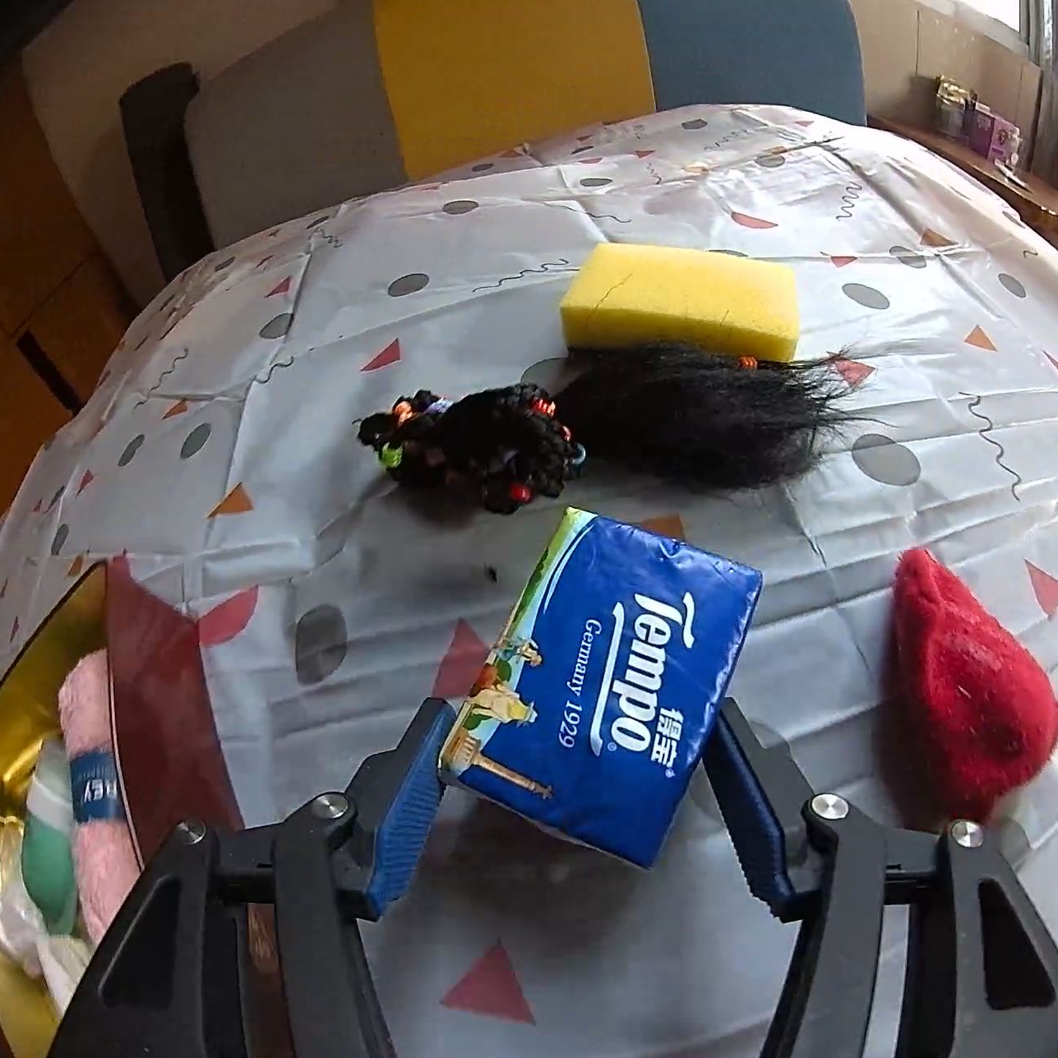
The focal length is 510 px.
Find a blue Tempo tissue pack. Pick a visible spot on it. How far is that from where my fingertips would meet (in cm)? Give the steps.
Where the fingertips would meet: pixel (576, 703), depth ≈ 13.1 cm
Blue Tempo tissue pack: pixel (614, 680), depth ≈ 10.4 cm
Forward = object depth - fingertip depth = 10.4 - 13.1 = -2.7 cm
Right of the fingertips ≈ 0.8 cm
Down from the fingertips ≈ -1.2 cm
Total distance = √(forward² + right² + down²) = √((-2.7)² + 0.8² + (-1.2)²) = 3.1 cm
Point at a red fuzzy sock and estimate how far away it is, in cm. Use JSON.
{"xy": [967, 688], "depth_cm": 10.5}
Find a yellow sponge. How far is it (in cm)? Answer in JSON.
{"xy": [679, 302], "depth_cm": 18.8}
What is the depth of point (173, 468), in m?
0.230
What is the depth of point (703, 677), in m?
0.105
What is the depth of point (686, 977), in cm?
9.9
